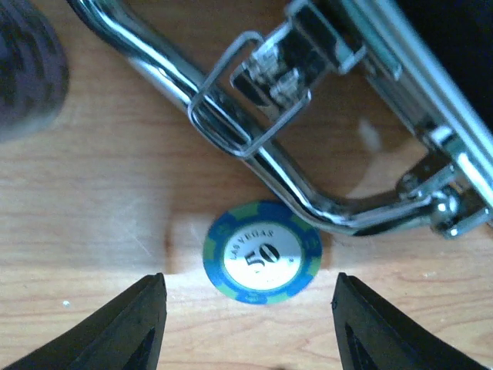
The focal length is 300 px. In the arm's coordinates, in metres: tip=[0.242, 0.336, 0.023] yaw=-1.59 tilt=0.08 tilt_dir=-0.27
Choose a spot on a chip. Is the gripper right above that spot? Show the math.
Chip: pixel (263, 252)
Spot straight below the gripper: (249, 275)
Offset right in the image ≈ 0.004 m
Offset up in the image ≈ 0.009 m
Image right, in the arm's axes = (cos(yaw), sin(yaw)) = (cos(-1.59), sin(-1.59)) = (-0.019, -1.000)
Image up, in the arm's axes = (-sin(yaw), cos(yaw)) = (1.000, -0.019)
Move = offset right · image right + offset up · image up = 0.004 · (-0.019, -1.000) + 0.009 · (1.000, -0.019) = (0.009, -0.004) m
Target = tip + move = (0.242, 0.336) + (0.009, -0.004) = (0.251, 0.332) m
Length of the move = √(0.009² + (-0.004)²) = 0.010 m
Lined up (within 0.02 m)? 0.010 < 0.02, so yes
